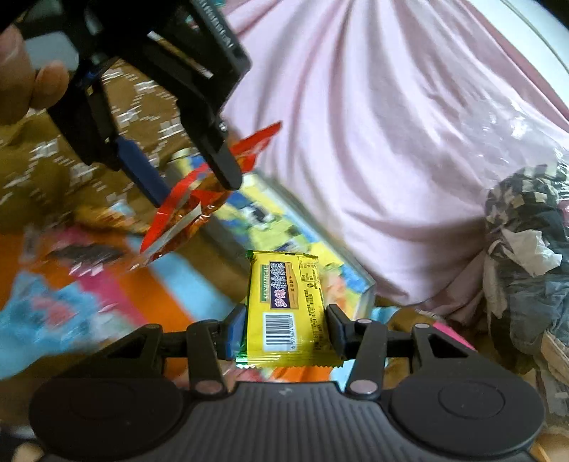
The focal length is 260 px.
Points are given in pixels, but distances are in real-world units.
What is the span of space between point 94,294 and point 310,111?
512 mm

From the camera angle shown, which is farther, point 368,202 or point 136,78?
point 368,202

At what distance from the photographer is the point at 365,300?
44.5cm

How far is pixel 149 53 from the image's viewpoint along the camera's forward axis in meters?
0.078

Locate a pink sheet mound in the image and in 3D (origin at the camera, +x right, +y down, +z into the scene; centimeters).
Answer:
(373, 142), at (18.6, -22.3, 51.2)

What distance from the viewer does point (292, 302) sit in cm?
13.8

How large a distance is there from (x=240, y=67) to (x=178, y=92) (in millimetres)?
30

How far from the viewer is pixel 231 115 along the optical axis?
0.525 metres

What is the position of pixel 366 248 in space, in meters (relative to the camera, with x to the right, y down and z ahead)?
(0.157, 0.003, 0.505)

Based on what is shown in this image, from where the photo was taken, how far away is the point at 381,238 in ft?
1.706

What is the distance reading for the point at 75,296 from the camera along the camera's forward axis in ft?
0.577

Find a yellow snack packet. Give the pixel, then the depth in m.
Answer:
(286,306), 0.136 m

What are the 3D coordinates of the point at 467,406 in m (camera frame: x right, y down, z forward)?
(0.039, 0.035, 0.039)

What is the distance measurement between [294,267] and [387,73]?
55.6 cm

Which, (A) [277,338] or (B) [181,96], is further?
(A) [277,338]

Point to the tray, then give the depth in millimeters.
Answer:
(368,297), 450 millimeters

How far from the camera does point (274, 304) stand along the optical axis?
136mm

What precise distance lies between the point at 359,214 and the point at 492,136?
38.8 centimetres

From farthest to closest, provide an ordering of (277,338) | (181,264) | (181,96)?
(181,264) > (277,338) > (181,96)

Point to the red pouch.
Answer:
(184,213)

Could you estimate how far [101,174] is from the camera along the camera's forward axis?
0.253m
